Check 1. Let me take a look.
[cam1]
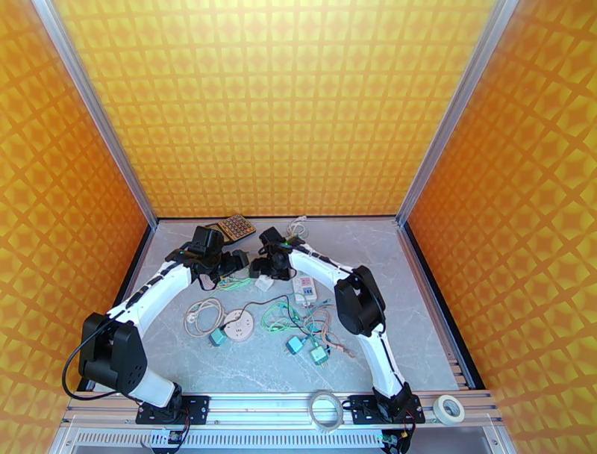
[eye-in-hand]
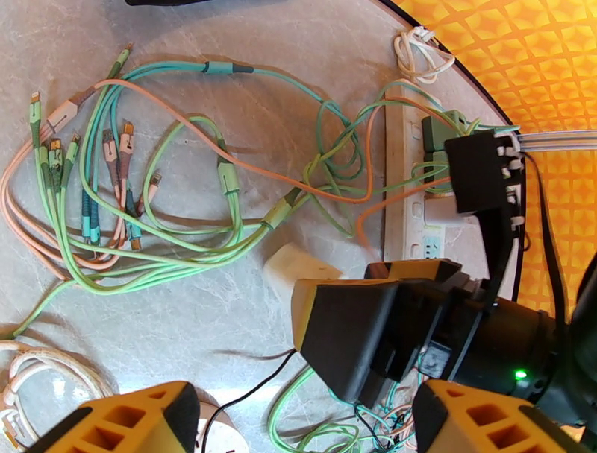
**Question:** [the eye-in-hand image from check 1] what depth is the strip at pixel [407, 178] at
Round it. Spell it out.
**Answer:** twenty-nine centimetres

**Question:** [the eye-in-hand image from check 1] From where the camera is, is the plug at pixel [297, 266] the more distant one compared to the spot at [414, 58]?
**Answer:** no

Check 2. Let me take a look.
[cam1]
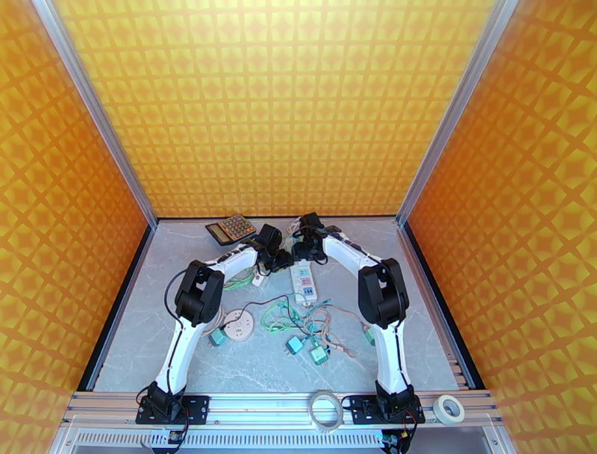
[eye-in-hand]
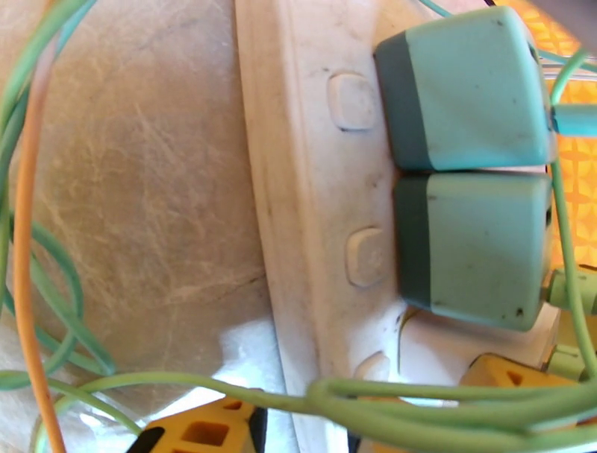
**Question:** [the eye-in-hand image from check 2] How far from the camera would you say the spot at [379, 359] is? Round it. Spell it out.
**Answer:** ten centimetres

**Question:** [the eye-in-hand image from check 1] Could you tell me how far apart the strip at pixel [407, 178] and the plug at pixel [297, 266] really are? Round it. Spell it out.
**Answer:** fifteen centimetres

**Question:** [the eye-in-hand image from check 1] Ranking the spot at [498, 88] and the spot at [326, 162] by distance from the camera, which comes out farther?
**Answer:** the spot at [498, 88]

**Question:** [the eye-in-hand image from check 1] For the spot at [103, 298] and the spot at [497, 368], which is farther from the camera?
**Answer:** the spot at [103, 298]

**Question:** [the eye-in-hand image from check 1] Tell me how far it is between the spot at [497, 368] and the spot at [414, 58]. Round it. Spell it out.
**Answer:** thirty-nine centimetres

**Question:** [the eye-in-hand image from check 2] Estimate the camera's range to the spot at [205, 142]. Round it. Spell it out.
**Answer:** nine centimetres

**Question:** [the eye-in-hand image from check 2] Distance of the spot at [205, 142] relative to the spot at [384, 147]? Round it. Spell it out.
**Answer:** five centimetres

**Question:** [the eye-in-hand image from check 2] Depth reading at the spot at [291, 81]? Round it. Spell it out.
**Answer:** seven centimetres

